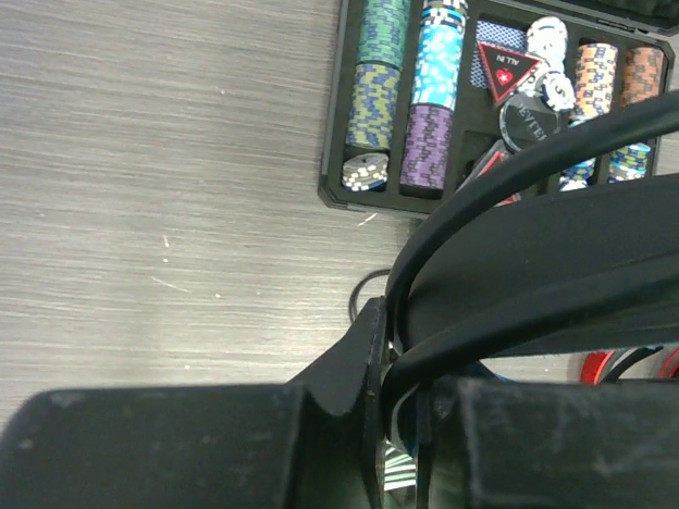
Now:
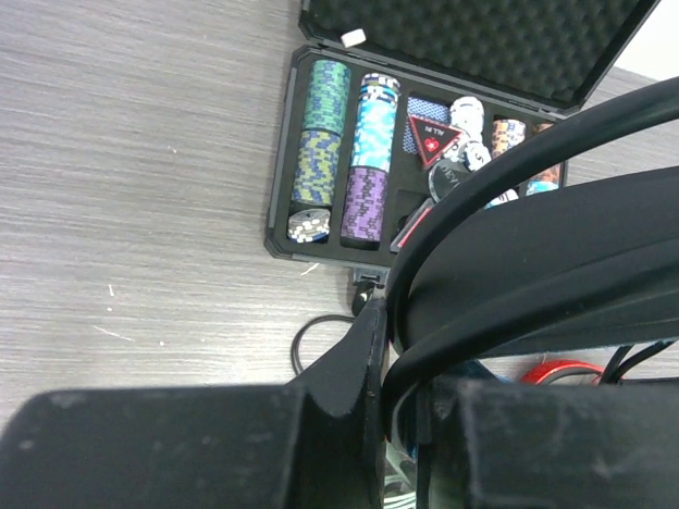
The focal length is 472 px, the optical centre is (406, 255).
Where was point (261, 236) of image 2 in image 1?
[315, 184]
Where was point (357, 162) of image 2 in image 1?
[418, 99]
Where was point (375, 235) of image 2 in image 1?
[438, 182]
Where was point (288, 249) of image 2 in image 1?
[343, 198]
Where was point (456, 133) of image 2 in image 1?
[533, 62]
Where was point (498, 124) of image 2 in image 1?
[585, 49]
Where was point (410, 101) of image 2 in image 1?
[480, 26]
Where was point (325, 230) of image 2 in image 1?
[383, 177]
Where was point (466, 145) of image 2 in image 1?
[544, 76]
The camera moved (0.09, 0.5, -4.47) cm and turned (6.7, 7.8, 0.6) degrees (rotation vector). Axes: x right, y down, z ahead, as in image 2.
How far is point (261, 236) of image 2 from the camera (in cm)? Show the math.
Match in image 1: (315, 184)
Lens distortion: small
With the camera's turn undone = (315, 184) rotated by (-6.7, -7.8, -0.6) degrees = (247, 240)
Parallax in x = 247 - 261 = -14 px
Pixels from centre = 247 - 406 = -159 px
Depth = (focal length × move right - pixels from centre × move ahead) / parallax = (472 × 0.09 - (-159) × (-4.47)) / (-14) = (42.48 - 710.73) / (-14) = -668.25 / (-14) = 47.7 cm
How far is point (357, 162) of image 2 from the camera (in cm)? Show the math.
Match in image 1: (418, 99)
Lens distortion: small
With the camera's turn undone = (418, 99) rotated by (-6.7, -7.8, -0.6) degrees = (353, 158)
Parallax in x = 353 - 357 = -4 px, too small to triangulate
Estimated depth ≈ 46.0 cm
